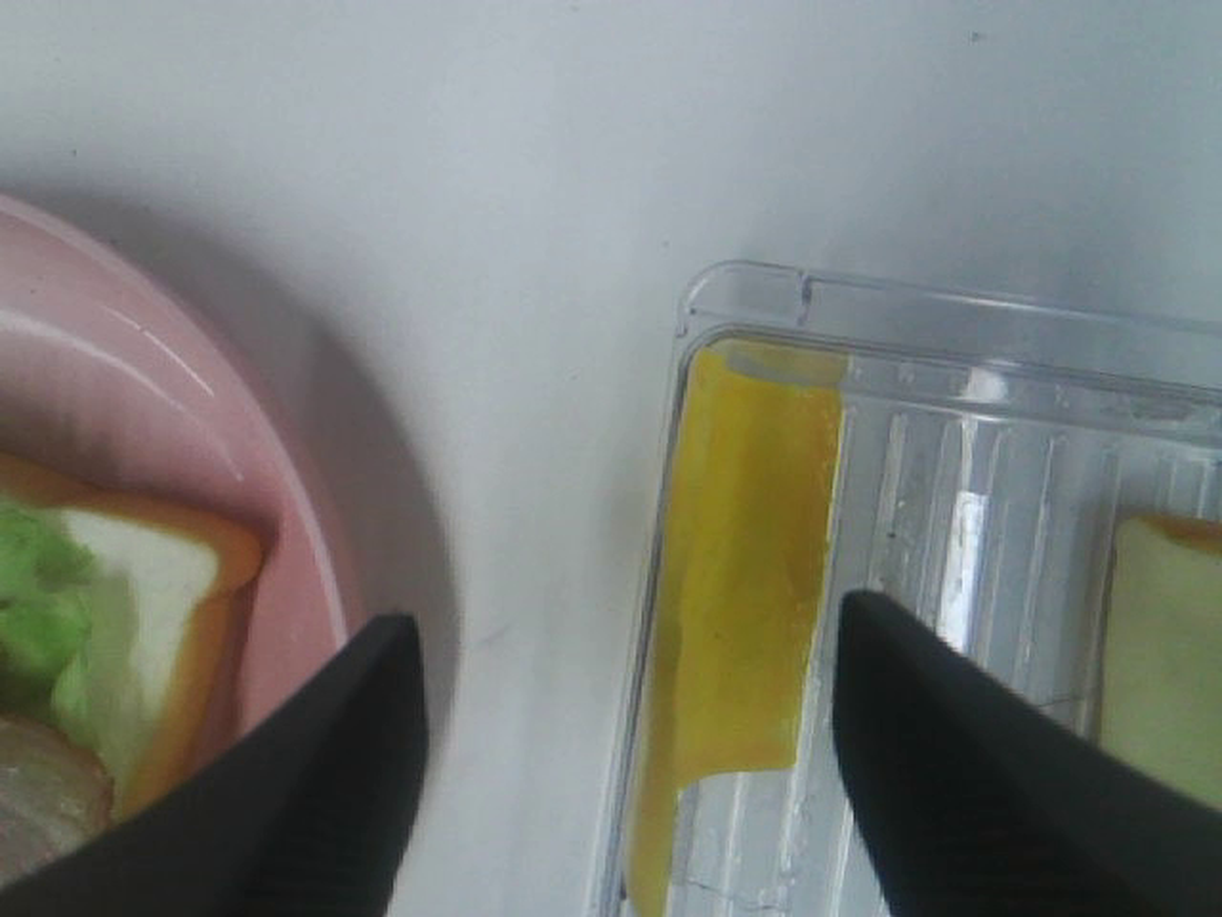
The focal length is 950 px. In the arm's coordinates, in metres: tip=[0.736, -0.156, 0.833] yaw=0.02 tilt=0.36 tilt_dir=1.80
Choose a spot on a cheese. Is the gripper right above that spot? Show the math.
Cheese: pixel (736, 554)
Spot straight below the gripper: (634, 565)
Offset right in the image ≈ 0.020 m
Offset up in the image ≈ 0.005 m
Image right, in the arm's axes = (cos(yaw), sin(yaw)) = (cos(0.02), sin(0.02)) = (1.000, 0.020)
Image up, in the arm's axes = (-sin(yaw), cos(yaw)) = (-0.020, 1.000)
Move = offset right × image right + offset up × image up = 0.020 × (1.000, 0.020) + 0.005 × (-0.020, 1.000) = (0.020, 0.005) m
Goal = tip + move = (0.736, -0.156) + (0.020, 0.005) = (0.756, -0.151) m
Distance to move = √(0.020² + 0.005²) = 0.021 m
Lined up (within 0.02 m)? 0.021 ≥ 0.02, so no
